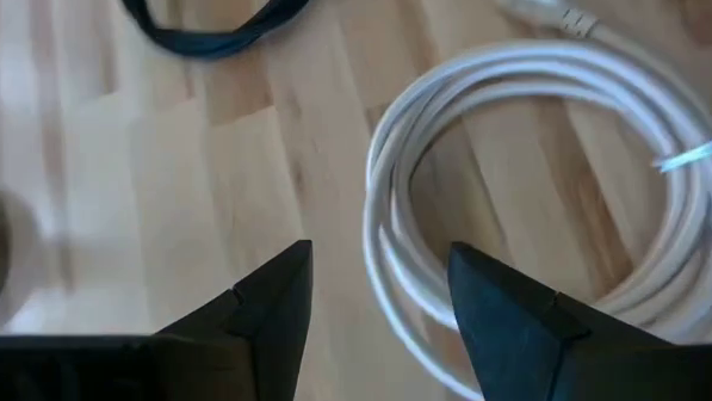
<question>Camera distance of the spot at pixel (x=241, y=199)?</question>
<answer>19.9cm</answer>
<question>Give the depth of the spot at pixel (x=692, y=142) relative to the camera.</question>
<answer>14.0cm</answer>
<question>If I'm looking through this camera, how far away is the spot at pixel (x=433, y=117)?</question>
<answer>17.4cm</answer>
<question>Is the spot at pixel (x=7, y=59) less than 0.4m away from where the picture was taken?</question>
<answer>yes</answer>
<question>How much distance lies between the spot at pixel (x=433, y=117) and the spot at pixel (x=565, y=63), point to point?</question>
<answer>5.7cm</answer>
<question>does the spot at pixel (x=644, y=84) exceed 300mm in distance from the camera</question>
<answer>no</answer>
